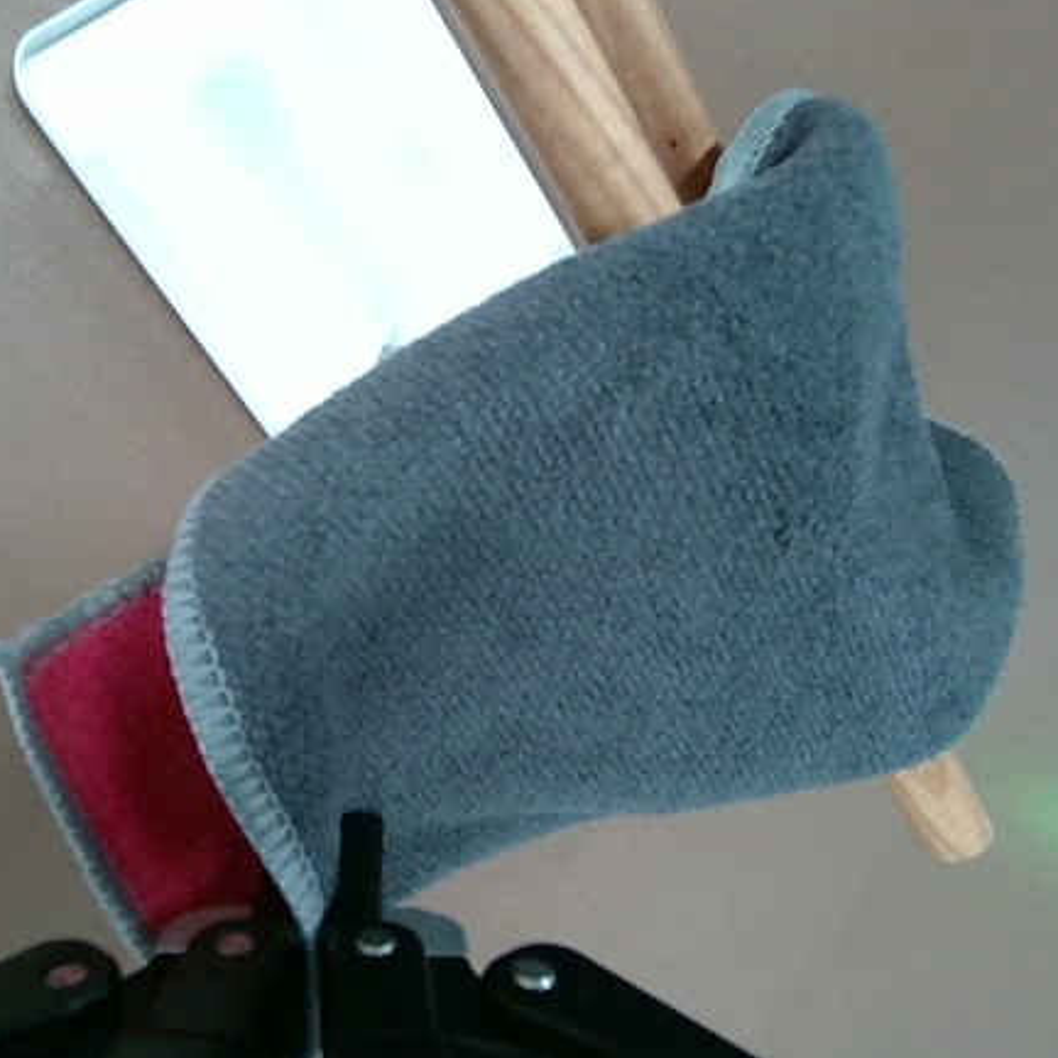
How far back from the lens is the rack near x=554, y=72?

Approximately 0.170 m.

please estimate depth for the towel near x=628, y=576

Approximately 0.143 m.

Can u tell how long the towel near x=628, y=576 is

Approximately 0.145 m.

